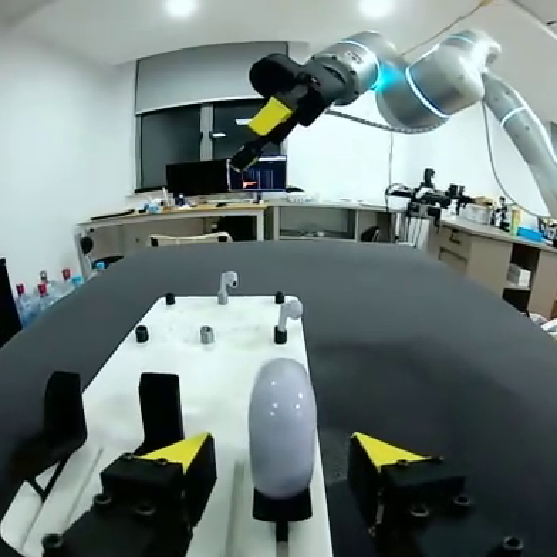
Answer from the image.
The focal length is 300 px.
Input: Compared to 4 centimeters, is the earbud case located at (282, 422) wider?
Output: No
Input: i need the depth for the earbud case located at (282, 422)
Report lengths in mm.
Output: Around 89 millimeters
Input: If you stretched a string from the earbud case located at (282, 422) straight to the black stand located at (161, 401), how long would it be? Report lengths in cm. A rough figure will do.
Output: Around 7 centimeters
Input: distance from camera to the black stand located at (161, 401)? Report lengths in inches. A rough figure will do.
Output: Around 5 inches
